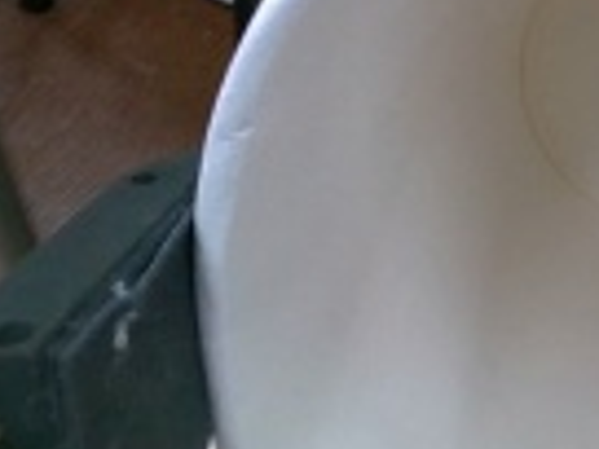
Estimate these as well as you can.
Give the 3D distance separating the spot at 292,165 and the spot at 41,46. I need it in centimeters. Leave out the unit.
18.2
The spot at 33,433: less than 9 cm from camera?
yes
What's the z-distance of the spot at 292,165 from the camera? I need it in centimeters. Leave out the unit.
8.2
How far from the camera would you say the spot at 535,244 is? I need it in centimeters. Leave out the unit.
10.8
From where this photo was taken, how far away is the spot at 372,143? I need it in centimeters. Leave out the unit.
9.0
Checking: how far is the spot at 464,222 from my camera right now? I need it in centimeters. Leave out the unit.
10.3
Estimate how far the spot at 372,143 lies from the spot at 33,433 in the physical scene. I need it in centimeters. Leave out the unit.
3.8
